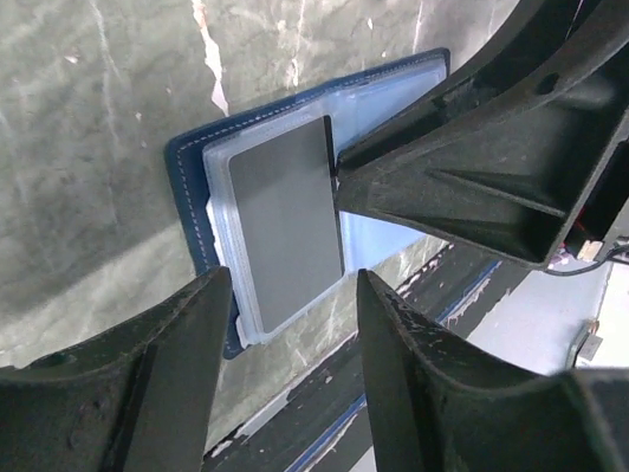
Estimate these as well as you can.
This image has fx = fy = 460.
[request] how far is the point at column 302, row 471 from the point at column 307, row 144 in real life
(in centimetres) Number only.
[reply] 20.3
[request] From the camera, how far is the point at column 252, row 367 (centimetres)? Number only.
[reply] 22.8
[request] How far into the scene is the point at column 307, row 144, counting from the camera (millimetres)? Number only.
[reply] 188
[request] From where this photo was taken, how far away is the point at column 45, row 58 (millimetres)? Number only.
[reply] 124
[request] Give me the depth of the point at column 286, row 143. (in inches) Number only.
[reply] 7.1
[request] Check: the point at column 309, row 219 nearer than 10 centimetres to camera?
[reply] No.
